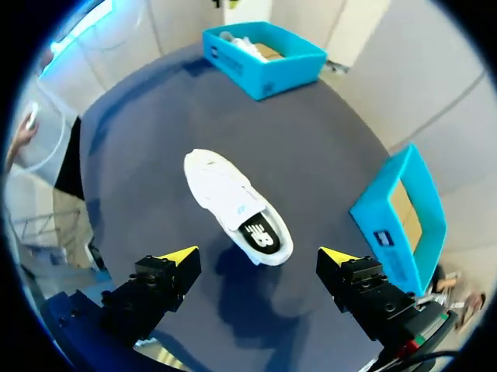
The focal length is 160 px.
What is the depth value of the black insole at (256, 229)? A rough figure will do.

12 in

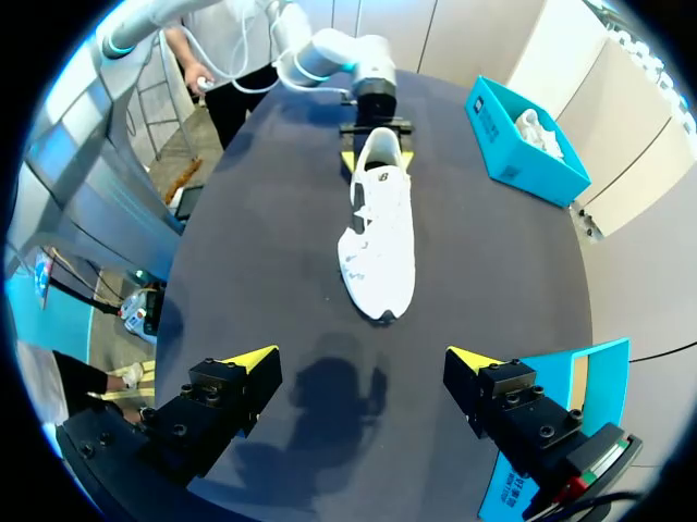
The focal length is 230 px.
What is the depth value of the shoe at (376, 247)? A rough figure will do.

12 in

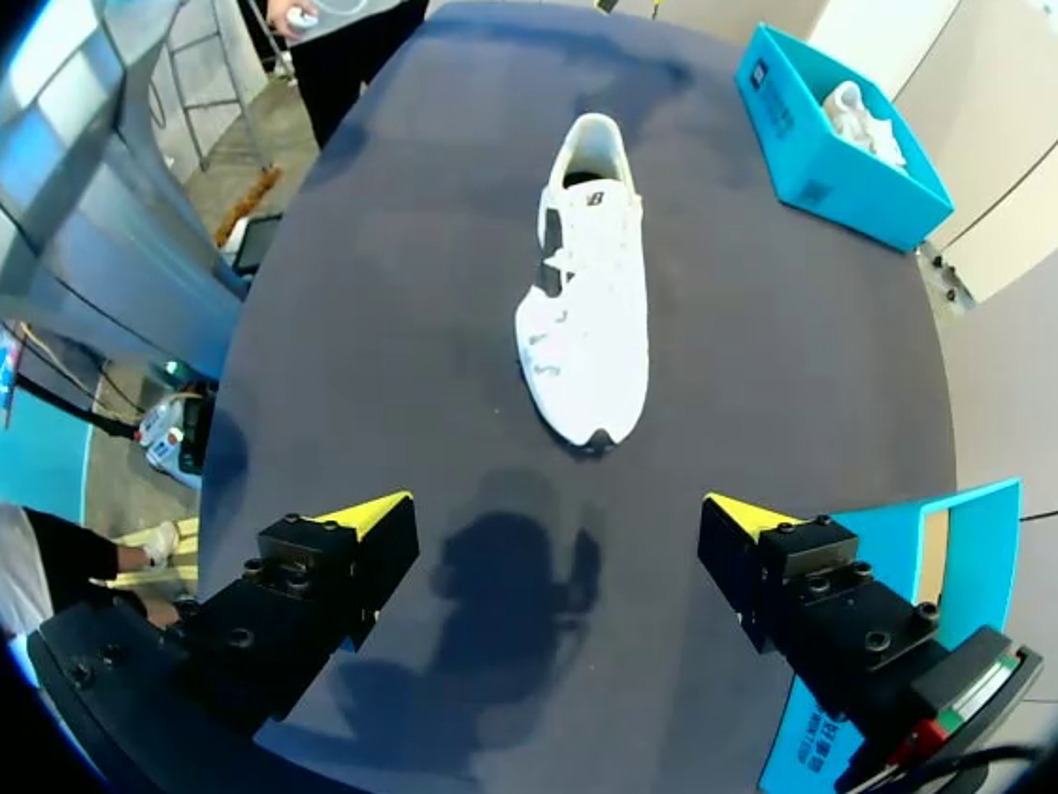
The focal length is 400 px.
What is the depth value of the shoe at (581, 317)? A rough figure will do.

12 in

